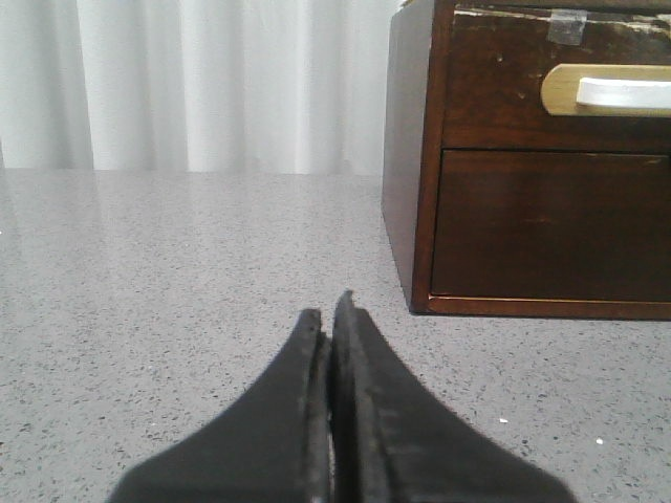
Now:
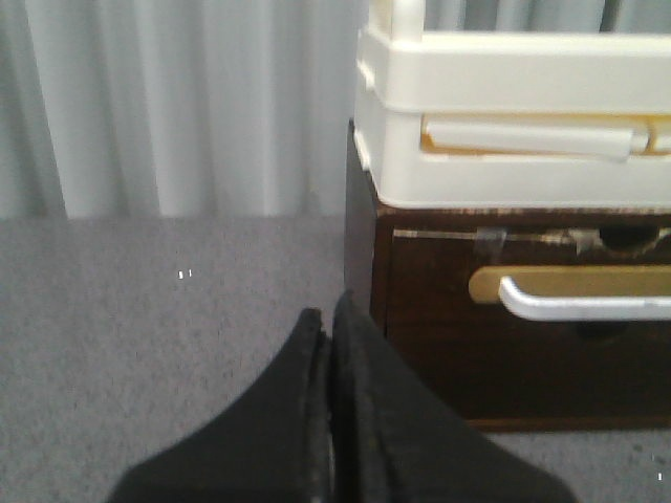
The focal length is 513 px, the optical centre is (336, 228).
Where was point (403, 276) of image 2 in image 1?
[464, 77]
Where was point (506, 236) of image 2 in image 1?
[587, 20]
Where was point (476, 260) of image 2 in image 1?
[550, 56]
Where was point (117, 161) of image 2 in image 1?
[149, 113]
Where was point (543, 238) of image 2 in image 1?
[629, 25]
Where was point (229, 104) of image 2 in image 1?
[264, 52]
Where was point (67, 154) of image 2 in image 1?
[100, 102]
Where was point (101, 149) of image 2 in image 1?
[133, 98]
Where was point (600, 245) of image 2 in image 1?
out of view
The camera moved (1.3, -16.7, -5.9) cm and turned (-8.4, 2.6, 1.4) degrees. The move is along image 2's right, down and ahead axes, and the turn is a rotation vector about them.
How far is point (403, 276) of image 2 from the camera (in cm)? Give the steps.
Match in image 1: (464, 77)
Lens distortion: small
Corrected for the turn = (464, 77) rotated by (8.4, -2.6, -1.4) degrees = (441, -10)
Parallax in y = -10 - 276 = -286 px
Pixels from centre = -10 - 228 = -238 px
Depth = (focal length × move down - pixels from centre × move ahead) / parallax = (513 × (-16.7) - (-238) × (-5.9)) / (-286) = (-8567.1 - 1404.2) / (-286) = -9971.3 / (-286) = 34.9 cm
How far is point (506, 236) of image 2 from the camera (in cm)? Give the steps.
Match in image 1: (587, 20)
Lens distortion: small
Corrected for the turn = (587, 20) rotated by (8.4, -2.6, -1.4) degrees = (570, -74)
Parallax in y = -74 - 236 = -310 px
Pixels from centre = -74 - 228 = -302 px
Depth = (focal length × move down - pixels from centre × move ahead) / parallax = (513 × (-16.7) - (-302) × (-5.9)) / (-310) = (-8567.1 - 1781.8) / (-310) = -10348.9 / (-310) = 33.4 cm
